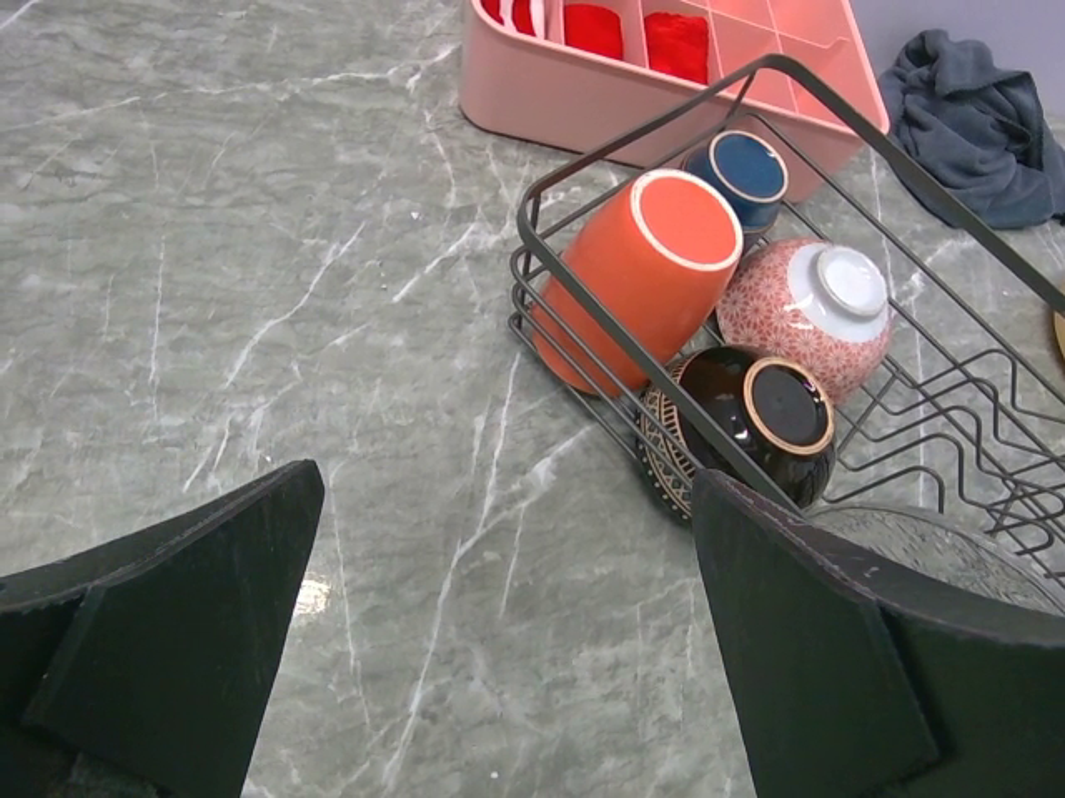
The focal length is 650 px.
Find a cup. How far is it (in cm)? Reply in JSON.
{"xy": [738, 162], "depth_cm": 35.9}
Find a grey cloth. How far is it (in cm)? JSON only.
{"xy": [967, 117], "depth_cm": 58.6}
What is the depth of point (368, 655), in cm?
29.7
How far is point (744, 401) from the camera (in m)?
0.32
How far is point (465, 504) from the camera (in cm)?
34.1
